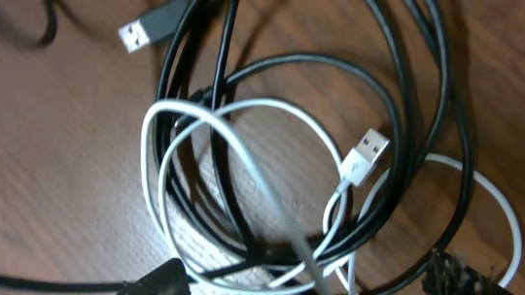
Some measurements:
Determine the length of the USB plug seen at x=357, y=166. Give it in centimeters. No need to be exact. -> Around 3 centimeters.
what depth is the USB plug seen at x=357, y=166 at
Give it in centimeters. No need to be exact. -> Around 15 centimeters.
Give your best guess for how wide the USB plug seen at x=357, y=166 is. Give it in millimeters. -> Around 13 millimeters.
